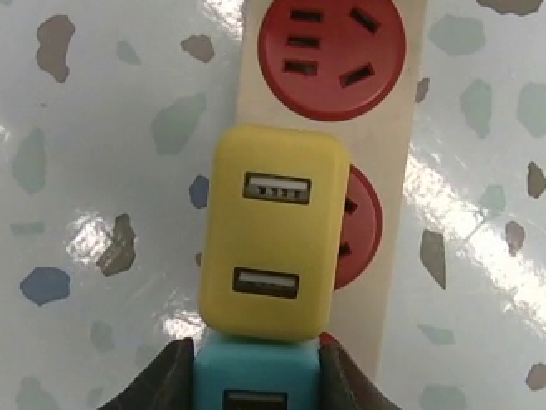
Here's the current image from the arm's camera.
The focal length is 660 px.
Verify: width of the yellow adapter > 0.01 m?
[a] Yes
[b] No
[a]
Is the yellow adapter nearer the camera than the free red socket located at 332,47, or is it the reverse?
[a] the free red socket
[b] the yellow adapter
[b]
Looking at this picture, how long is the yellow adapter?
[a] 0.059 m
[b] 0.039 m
[b]
